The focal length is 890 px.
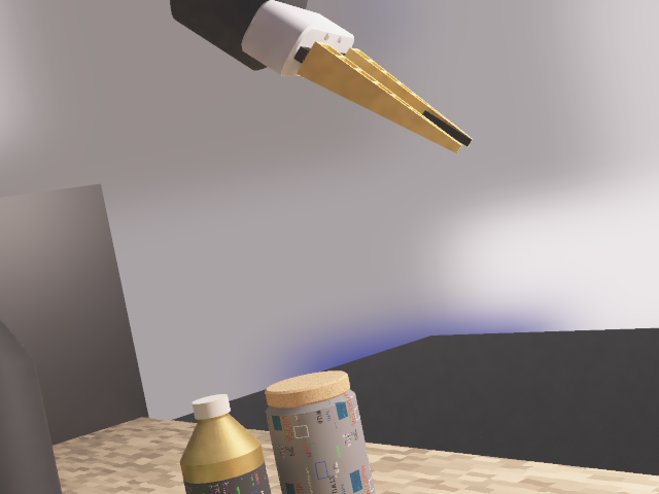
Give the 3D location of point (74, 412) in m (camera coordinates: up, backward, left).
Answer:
(-0.284, -1.528, 0.438)

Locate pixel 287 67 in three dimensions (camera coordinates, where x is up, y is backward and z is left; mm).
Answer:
(107, -531, 25)

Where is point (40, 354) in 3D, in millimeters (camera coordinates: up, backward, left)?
(-182, -1503, 488)

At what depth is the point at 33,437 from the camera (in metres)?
0.445

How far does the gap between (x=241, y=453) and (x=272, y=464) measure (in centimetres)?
37.9

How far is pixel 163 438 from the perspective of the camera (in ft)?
4.490

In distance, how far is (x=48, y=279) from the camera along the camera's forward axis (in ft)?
5.001

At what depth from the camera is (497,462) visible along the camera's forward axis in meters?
0.911

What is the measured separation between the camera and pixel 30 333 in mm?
1496

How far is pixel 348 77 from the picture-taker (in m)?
0.531

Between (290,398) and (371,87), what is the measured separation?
33.2cm

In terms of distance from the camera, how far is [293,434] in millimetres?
767

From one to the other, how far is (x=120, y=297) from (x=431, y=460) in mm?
811

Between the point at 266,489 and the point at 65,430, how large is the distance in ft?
2.905

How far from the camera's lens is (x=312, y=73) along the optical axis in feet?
1.744

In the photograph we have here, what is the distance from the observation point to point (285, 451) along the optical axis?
30.46 inches

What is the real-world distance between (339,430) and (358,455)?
32mm
